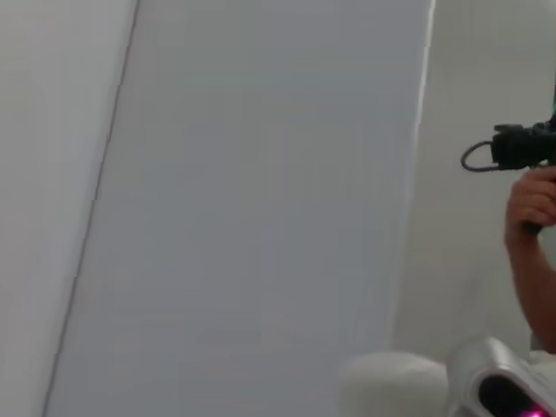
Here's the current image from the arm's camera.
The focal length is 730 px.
Input: Say the depth of pixel (489, 181). Measure in centimetres.
Output: 169.0
Input: Tell me the distance from the camera to pixel (24, 179). Measure in centimetres.
Output: 71.5
Input: Measured from the camera, is pixel (529, 47) farther than pixel (280, 94)?
Output: Yes.
Input: Estimate depth: pixel (167, 28). Measure in centimetres.
Output: 87.2
Input: How far is pixel (235, 324) from me, looking through this camera, in centimetres?
Output: 80.1
Input: How far back from the lens is pixel (31, 192), in centimetres?
Output: 73.0
